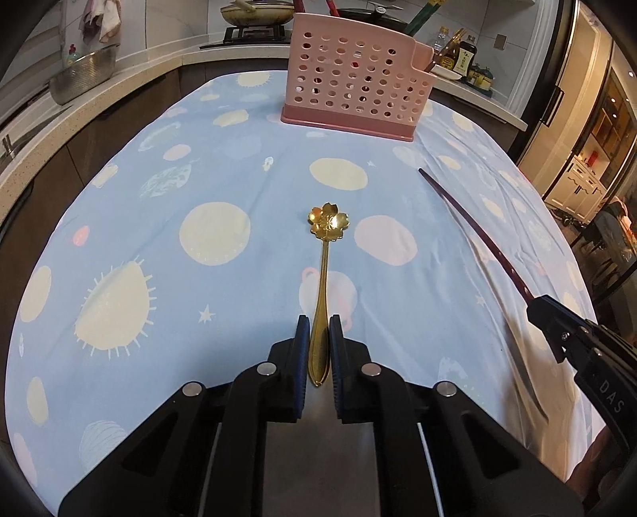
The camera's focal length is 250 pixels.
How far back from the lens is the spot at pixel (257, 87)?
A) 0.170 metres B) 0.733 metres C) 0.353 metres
C
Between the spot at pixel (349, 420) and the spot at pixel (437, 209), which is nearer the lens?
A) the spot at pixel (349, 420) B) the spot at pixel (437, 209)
A
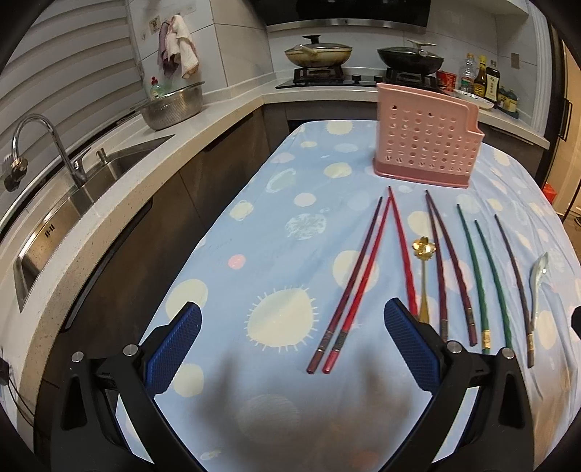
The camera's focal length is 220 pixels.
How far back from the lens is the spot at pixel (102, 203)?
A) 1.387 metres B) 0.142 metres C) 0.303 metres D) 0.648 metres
C
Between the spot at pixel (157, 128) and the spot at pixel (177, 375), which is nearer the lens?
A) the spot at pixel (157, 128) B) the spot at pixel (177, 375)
B
